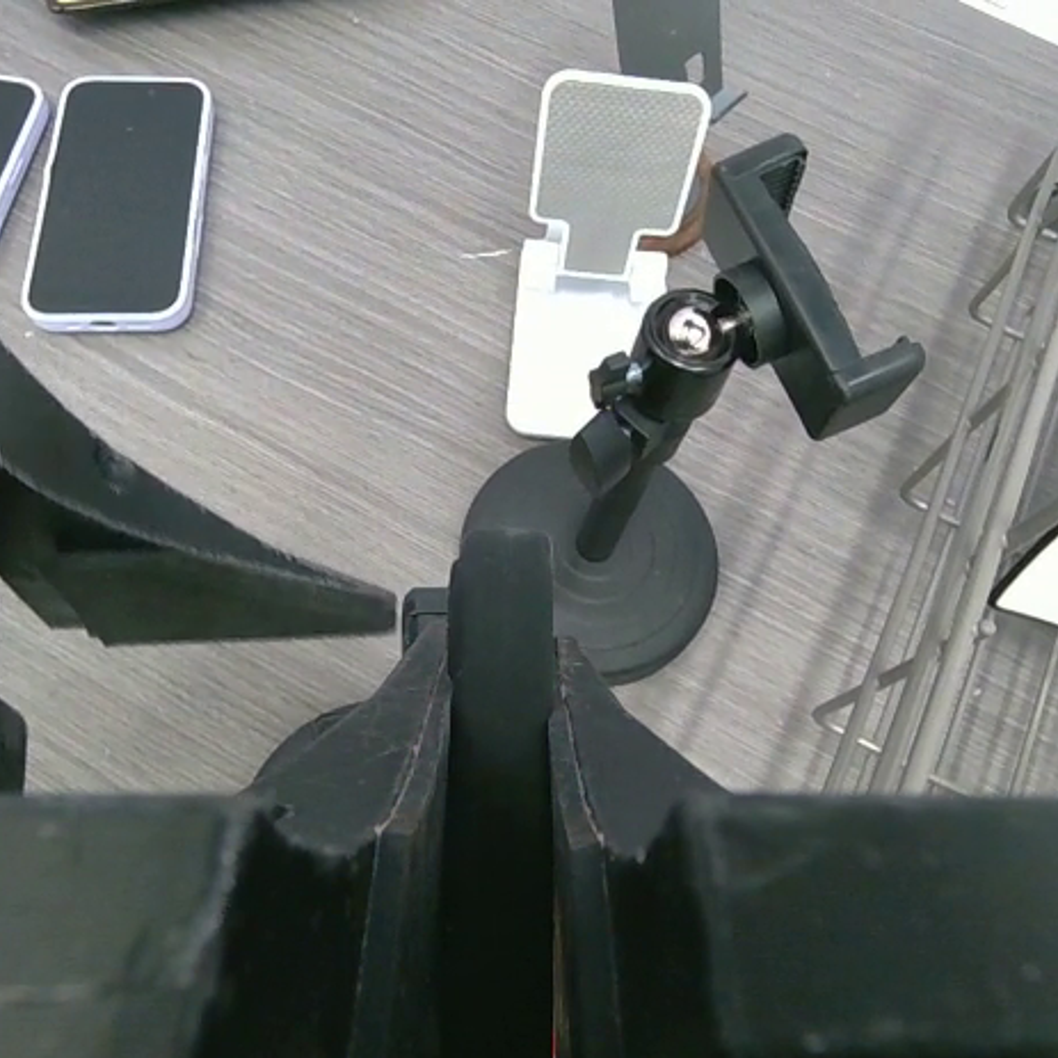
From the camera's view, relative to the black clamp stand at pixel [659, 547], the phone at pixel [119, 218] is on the left.
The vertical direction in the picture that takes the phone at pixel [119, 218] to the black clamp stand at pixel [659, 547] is down.
